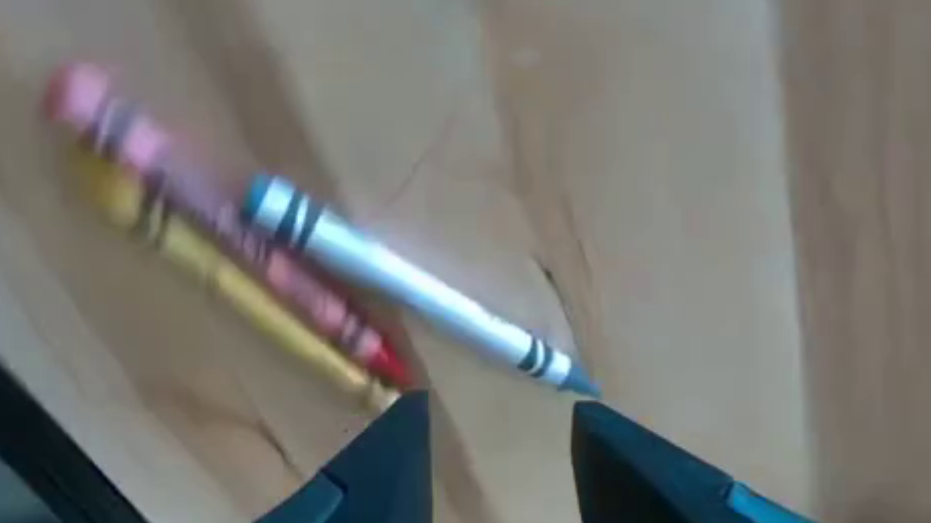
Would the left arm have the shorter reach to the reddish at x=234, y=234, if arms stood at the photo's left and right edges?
yes
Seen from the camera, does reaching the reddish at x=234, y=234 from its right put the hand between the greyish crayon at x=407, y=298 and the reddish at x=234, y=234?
yes
